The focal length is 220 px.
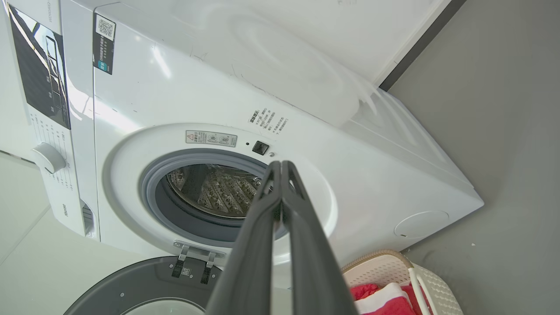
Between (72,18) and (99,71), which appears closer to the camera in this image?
(72,18)

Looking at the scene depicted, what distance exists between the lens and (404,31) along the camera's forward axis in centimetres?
73.4

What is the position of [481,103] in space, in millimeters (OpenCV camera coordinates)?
(507, -125, 519)

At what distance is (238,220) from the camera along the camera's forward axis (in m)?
0.637

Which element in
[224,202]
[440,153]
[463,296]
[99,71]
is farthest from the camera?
[224,202]

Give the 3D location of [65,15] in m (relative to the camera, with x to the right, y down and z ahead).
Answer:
(-0.239, -0.156, 0.227)

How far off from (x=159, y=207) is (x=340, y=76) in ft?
1.840

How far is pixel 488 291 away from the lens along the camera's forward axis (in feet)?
1.240

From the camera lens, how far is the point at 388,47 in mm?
771

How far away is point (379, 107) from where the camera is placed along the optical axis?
0.549m

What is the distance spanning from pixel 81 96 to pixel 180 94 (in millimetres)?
148

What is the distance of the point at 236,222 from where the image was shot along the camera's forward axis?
632mm

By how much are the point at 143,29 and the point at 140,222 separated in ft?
1.499

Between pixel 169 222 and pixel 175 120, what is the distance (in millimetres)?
317

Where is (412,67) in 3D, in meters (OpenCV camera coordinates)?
(0.502, -0.325, 0.792)

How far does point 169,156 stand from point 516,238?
64.9cm

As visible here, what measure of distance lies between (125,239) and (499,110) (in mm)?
968

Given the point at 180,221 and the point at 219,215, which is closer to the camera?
the point at 180,221

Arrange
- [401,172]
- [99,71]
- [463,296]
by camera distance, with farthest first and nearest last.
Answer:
[463,296], [401,172], [99,71]

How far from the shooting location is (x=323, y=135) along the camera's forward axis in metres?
0.315

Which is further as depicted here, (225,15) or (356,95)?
(356,95)

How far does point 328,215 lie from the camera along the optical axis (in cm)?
47.2

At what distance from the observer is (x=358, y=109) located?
43.3 cm
